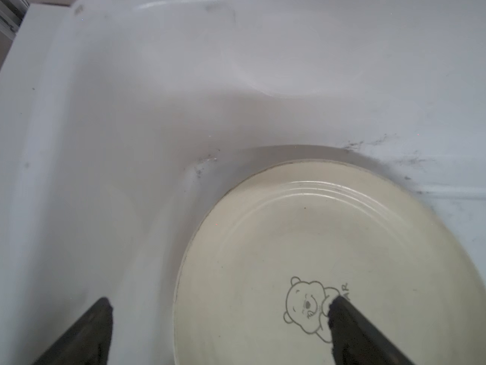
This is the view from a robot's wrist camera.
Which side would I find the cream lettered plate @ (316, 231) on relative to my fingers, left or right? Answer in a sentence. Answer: Relative to the end effector, the cream lettered plate falls on the right.
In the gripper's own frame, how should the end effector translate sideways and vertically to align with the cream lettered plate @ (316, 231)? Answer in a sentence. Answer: To line the gripper up with the cream lettered plate @ (316, 231) in its own frame, it should move 78 millimeters to the right and 45 millimeters down.
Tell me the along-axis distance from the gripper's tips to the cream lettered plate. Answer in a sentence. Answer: The approach depth from the fingertips to the cream lettered plate is about 93 millimeters.
